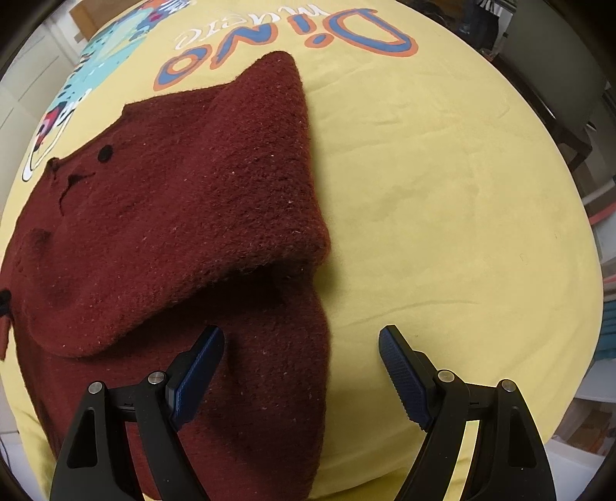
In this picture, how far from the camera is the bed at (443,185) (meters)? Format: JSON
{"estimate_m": 0.137}
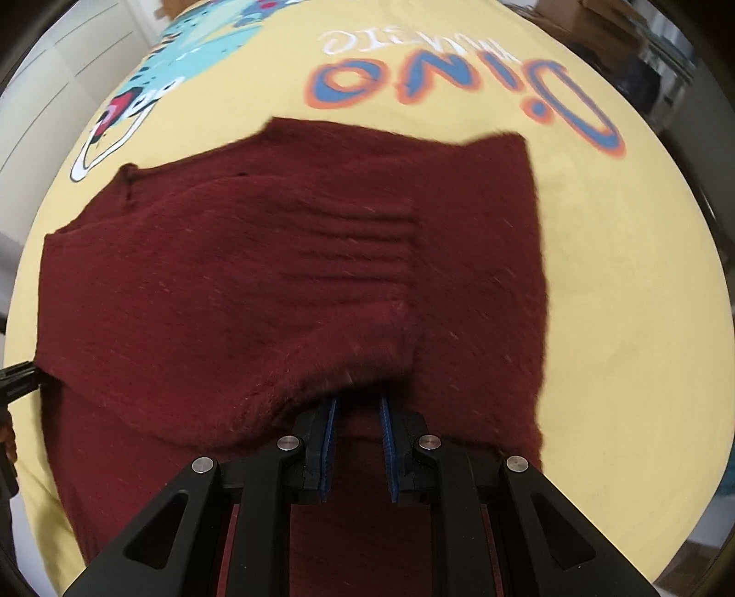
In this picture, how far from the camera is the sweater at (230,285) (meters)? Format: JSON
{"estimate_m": 0.135}
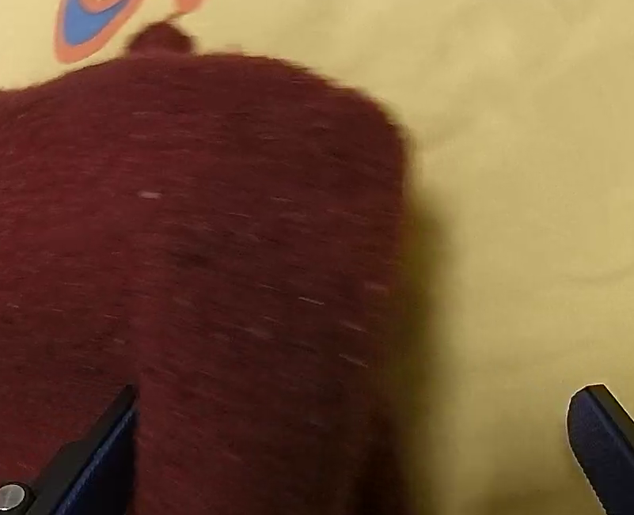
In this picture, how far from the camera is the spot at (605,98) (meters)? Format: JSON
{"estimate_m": 0.132}
